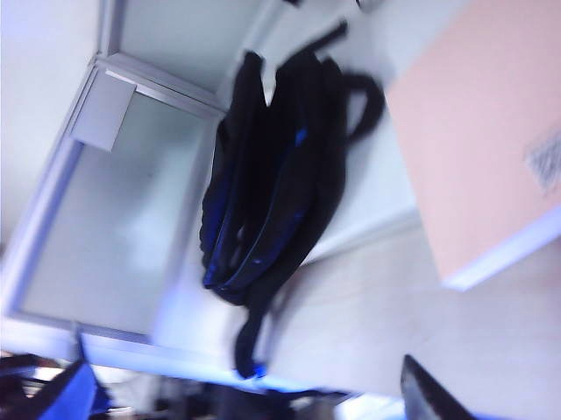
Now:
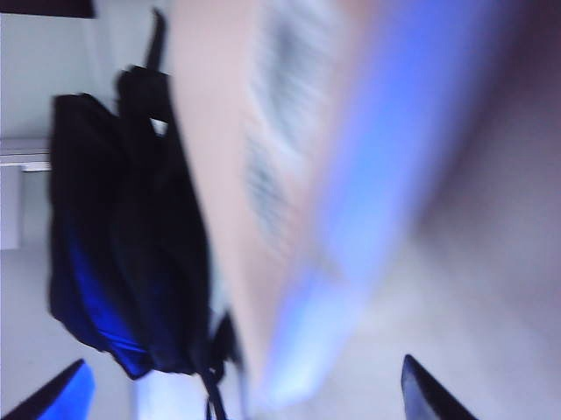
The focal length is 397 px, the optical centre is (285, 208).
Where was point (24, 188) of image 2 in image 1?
[129, 105]
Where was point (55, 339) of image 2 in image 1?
[112, 239]
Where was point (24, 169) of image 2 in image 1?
[137, 89]
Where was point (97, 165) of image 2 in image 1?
[258, 111]
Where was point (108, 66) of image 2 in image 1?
[252, 34]
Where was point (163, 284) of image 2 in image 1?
[300, 215]
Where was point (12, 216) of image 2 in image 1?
[114, 124]
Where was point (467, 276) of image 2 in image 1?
out of view
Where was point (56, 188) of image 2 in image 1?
[236, 115]
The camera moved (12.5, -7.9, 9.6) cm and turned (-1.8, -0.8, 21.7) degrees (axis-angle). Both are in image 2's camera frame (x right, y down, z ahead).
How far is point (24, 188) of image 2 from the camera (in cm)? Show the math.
In image 1: (129, 105)
Lens distortion: small
Corrected for the turn = (129, 105) rotated by (1.8, 0.8, -21.7) degrees = (105, 157)
Disparity in x = 105 - 24 = 81 px
Pixels from centre = 105 - 285 = -180 px
Depth = (focal length * move right - pixels from centre * move ahead) / disparity = (397 * 12.5 - (-180) * 9.6) / 81 = (4962.5 - (-1728)) / 81 = 6690.5 / 81 = 82.6 cm
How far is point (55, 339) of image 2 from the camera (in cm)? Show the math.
In image 1: (112, 239)
Lens distortion: small
Corrected for the turn = (112, 239) rotated by (1.8, 0.8, -21.7) degrees = (140, 287)
Disparity in x = 140 - 55 = 85 px
Pixels from centre = 140 - 285 = -145 px
Depth = (focal length * move right - pixels from centre * move ahead) / disparity = (397 * 12.5 - (-145) * 9.6) / 85 = (4962.5 - (-1392)) / 85 = 6354.5 / 85 = 74.8 cm
